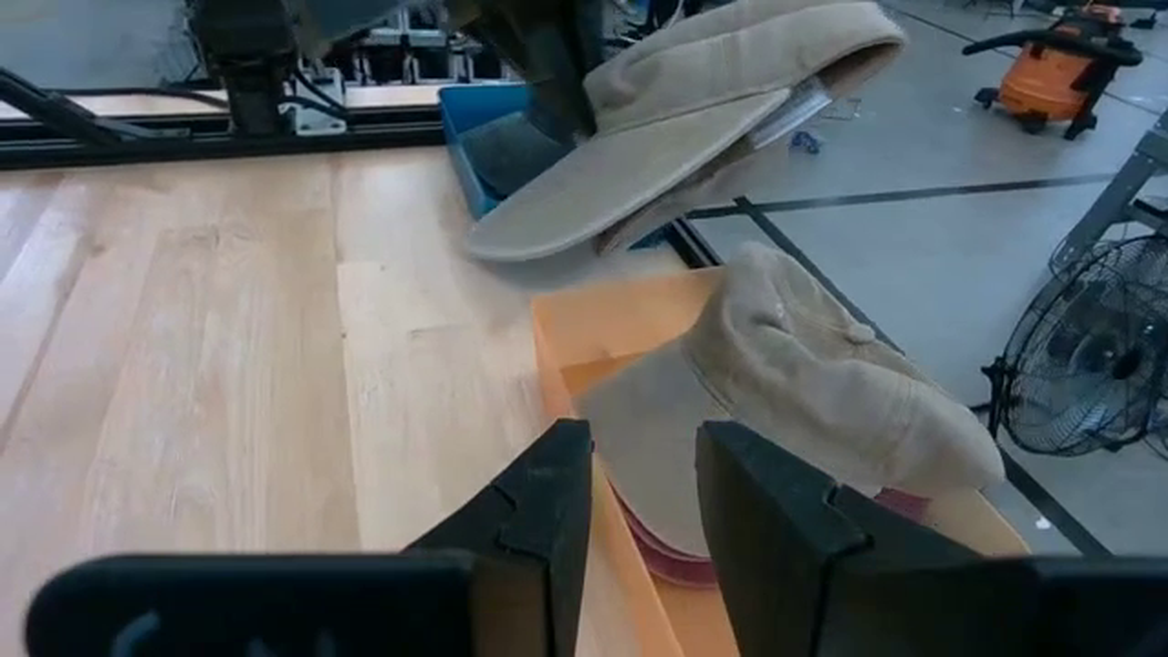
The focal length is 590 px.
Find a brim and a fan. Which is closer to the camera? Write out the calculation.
Brim: at (630, 165), depth ≈ 24.4 cm
Fan: at (1077, 375), depth ≈ 145.2 cm
Compare the depths: 24.4 < 145.2
Closer: brim
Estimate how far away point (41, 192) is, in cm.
52.7
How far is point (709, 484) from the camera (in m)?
0.096
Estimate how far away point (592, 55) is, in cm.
25.7
